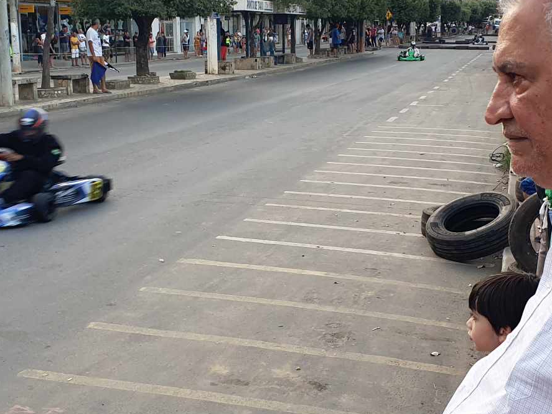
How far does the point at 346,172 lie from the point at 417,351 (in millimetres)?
6432

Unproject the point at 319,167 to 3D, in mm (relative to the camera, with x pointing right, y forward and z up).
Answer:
(601, 11777, 542)

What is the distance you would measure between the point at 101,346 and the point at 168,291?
114 centimetres

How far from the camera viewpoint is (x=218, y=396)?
4.47 metres

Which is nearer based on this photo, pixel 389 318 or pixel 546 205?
pixel 546 205

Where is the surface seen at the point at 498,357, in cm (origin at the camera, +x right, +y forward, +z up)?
(36, 139, -24)

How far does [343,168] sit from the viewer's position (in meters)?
11.8

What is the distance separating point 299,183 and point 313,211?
1.62 m

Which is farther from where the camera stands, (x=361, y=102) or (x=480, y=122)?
(x=361, y=102)

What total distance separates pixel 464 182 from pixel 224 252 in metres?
4.70

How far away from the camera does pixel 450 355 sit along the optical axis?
16.9 feet

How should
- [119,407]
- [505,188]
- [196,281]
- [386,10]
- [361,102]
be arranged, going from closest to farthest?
[119,407] → [196,281] → [505,188] → [361,102] → [386,10]

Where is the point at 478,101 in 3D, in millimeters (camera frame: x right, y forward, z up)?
(5284, 22293, 2750)

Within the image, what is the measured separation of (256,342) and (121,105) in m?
16.7

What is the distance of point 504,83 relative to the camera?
1491 millimetres

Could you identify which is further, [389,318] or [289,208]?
[289,208]

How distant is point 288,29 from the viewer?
7909 cm

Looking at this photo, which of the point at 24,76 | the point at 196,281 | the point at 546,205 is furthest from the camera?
the point at 24,76

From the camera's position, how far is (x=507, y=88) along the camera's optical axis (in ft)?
4.85

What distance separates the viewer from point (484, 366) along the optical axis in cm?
145

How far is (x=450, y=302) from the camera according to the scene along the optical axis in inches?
243

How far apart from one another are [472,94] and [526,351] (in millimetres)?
23978

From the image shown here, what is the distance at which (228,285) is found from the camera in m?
6.40
